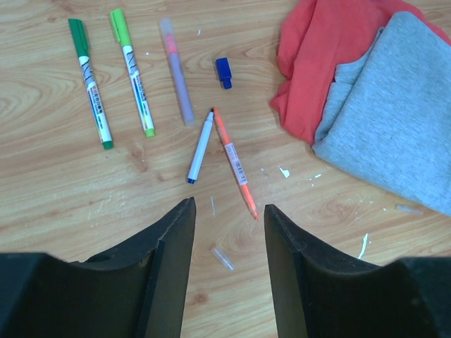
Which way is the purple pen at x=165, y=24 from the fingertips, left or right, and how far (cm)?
Roughly 7.5 centimetres to the left for the purple pen at x=165, y=24.
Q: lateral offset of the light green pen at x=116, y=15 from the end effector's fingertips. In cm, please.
For the light green pen at x=116, y=15: 12.5 centimetres to the left.
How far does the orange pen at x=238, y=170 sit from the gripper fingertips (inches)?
The fingertips are 6.3 inches from the orange pen at x=238, y=170.
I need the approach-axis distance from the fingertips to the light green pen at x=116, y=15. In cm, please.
22.9 centimetres.
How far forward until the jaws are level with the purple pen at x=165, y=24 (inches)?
Still 9.2 inches.
